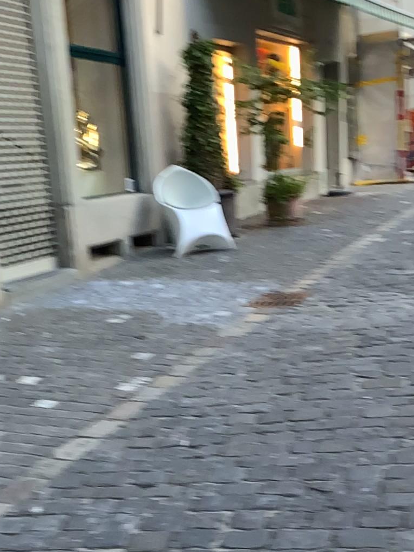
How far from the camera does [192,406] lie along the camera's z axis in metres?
3.90

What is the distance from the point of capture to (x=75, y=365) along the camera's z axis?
4.71 m

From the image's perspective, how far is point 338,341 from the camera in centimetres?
467

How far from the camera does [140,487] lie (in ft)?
10.2

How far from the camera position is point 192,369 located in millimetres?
4479

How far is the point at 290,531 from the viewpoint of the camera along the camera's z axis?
102 inches

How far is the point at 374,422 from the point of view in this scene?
11.1 feet
